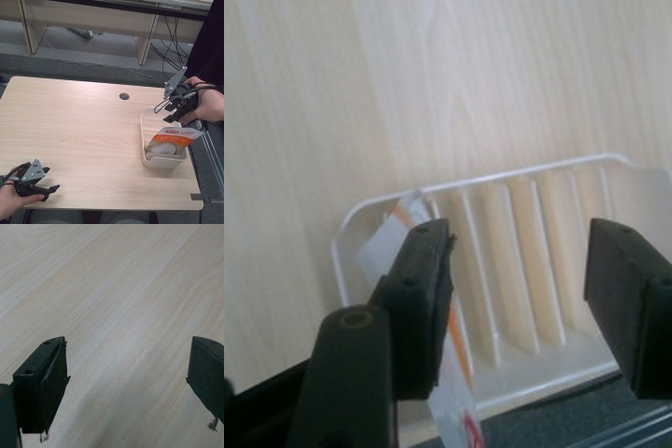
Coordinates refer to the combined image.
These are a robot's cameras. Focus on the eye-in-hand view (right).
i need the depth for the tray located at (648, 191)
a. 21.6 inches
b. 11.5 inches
b
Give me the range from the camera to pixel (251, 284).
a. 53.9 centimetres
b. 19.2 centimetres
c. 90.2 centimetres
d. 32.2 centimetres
d
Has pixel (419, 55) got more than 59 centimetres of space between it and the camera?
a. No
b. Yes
a
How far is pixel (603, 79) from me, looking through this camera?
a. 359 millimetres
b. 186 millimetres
a
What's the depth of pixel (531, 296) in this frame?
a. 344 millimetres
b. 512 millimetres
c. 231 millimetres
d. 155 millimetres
a
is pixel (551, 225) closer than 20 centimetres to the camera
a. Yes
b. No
b
